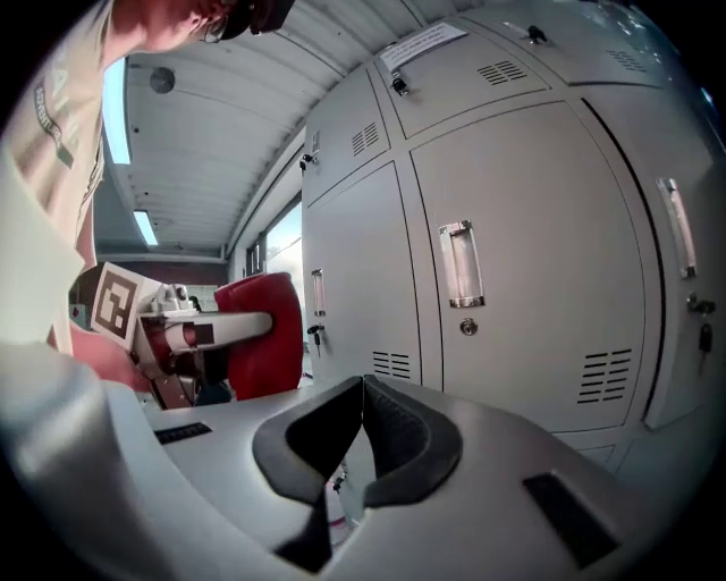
### Of the two, point (463, 186) and the cloth at (264, 331), which is closest to the camera?
The cloth at (264, 331) is closer.

### What distance separates the round lock at (467, 327) from the camera?
18.7 centimeters.

### What's the camera's distance to point (285, 213)?
219.5 centimeters from the camera.

### I want to know how far point (486, 334) is from the camera.
It's about 17.3 centimeters away.

### Distance from camera to point (225, 271) minus distance to point (352, 245): what is it?
Point (225, 271) sits 305.2 centimeters further back.

### Depth-wise, point (294, 245) or point (309, 317): which comes first?
Should be point (309, 317).

